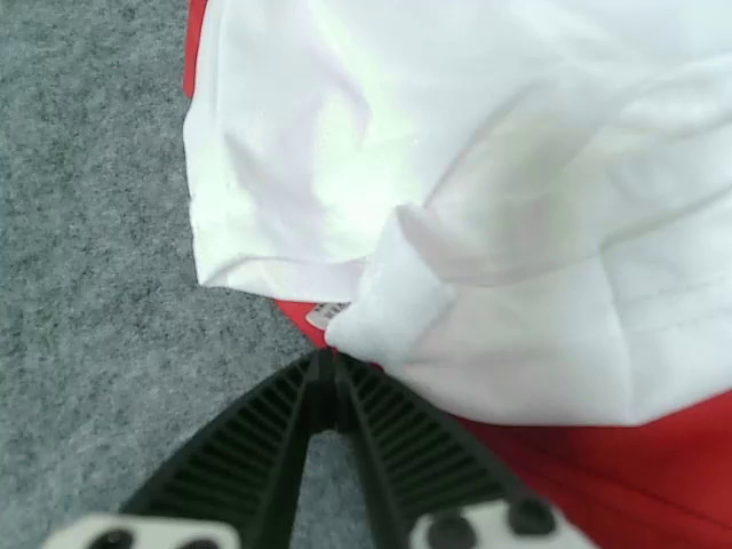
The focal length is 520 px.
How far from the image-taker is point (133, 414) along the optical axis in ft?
0.49

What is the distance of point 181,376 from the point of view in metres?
0.15

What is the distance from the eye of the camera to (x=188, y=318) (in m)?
0.15
